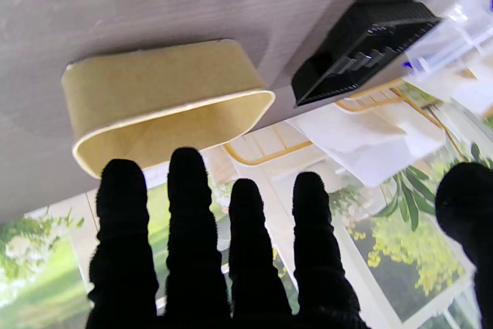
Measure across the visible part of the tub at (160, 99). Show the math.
Physical size ≈ 14.2 cm
Opposite edges: (71, 122), (263, 84)
Size in pixels = √((263 - 71)² + (122 - 84)²) = 196 px
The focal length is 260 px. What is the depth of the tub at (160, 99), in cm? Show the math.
Depth = focal length · physical size / size in pixels = 260 · 14.2 / 196 = 18.8 cm
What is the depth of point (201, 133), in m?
0.306
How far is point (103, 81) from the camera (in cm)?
17.0
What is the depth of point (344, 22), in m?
0.273
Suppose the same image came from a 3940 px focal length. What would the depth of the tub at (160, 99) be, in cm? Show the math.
Depth = focal length · physical size / size in pixels = 3940 · 14.2 / 196 = 285.4 cm
